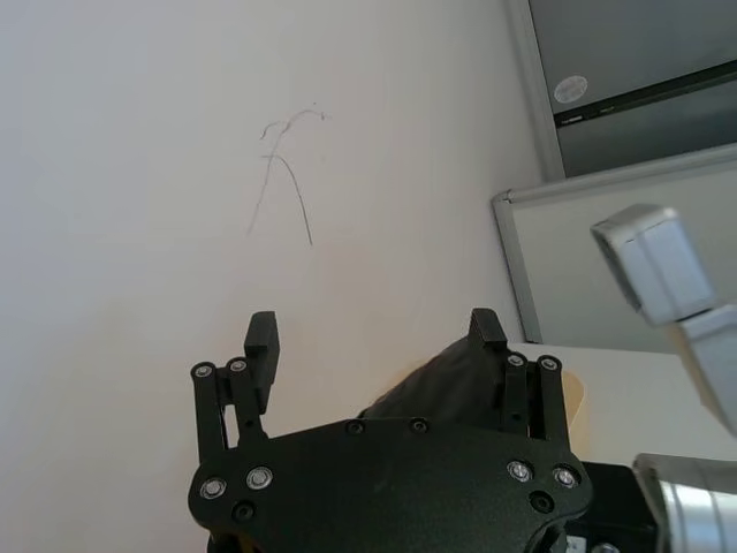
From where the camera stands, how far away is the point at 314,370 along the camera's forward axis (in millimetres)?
550

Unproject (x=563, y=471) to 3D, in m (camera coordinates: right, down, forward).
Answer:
(0.050, 0.049, 0.114)

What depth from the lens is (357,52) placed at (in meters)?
0.667

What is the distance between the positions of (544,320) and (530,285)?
0.101 metres

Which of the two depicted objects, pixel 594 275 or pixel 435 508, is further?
pixel 594 275

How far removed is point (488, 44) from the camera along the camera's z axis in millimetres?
1143

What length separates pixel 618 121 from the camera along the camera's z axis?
144.2 cm

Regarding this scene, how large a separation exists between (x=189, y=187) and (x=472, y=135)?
0.753 meters

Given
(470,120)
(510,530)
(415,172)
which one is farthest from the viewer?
(470,120)

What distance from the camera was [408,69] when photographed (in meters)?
0.790

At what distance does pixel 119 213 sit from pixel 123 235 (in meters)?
0.019

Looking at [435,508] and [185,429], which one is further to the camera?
[185,429]

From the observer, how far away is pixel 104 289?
376mm

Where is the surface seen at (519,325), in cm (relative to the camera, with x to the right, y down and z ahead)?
(41.1, 12.7, 122.1)

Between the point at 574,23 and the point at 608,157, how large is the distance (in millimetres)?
432

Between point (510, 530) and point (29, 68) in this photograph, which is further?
point (29, 68)

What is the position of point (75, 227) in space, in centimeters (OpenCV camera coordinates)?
(-23.4, -4.1, 36.0)

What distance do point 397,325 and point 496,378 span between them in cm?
56.1

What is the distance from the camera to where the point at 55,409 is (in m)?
0.345

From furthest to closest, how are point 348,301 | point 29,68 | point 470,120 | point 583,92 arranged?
point 583,92, point 470,120, point 348,301, point 29,68

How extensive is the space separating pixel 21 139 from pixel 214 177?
0.167 meters

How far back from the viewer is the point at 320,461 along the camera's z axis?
117 millimetres

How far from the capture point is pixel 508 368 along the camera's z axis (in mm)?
155
